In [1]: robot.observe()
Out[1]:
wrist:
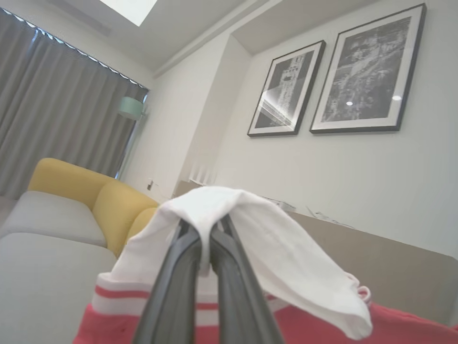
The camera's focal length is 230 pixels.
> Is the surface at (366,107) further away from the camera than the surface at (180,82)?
No.
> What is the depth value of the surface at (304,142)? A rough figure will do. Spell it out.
One hundred thirty-nine centimetres.
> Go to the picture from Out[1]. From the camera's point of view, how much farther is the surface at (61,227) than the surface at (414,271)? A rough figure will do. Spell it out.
Sixty-five centimetres.
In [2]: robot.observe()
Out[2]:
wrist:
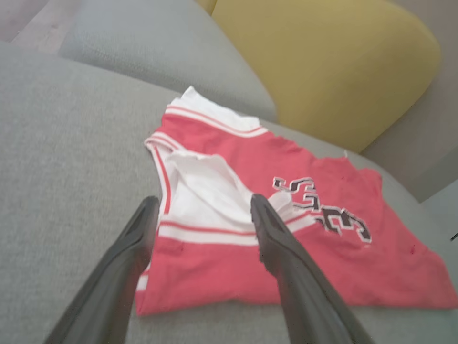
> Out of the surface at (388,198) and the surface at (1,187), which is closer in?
The surface at (1,187).
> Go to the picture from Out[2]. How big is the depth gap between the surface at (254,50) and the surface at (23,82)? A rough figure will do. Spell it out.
Seventy-two centimetres.
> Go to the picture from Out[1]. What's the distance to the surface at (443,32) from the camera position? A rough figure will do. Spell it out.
One hundred six centimetres.
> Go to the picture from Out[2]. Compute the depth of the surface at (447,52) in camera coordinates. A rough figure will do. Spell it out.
Seventy-one centimetres.
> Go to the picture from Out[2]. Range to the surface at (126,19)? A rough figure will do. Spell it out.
Fifty-four centimetres.
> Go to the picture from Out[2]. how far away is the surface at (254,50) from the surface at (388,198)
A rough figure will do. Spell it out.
Seventy-three centimetres.
